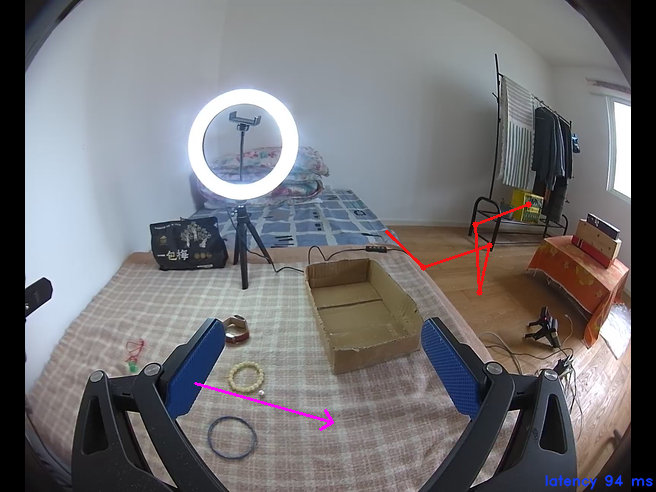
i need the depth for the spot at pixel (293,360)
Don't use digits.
thirty-six centimetres

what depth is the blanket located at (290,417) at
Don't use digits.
twenty-six centimetres

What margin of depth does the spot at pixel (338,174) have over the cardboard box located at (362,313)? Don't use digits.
one hundred twenty-five centimetres

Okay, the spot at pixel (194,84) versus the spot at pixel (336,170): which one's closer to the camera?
the spot at pixel (194,84)

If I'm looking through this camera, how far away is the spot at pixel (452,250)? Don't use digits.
one hundred fifty-one centimetres

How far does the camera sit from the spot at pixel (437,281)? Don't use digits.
one hundred fifteen centimetres

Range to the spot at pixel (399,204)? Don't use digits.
one hundred eighty-five centimetres

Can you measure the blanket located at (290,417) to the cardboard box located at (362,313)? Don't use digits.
twenty-six centimetres

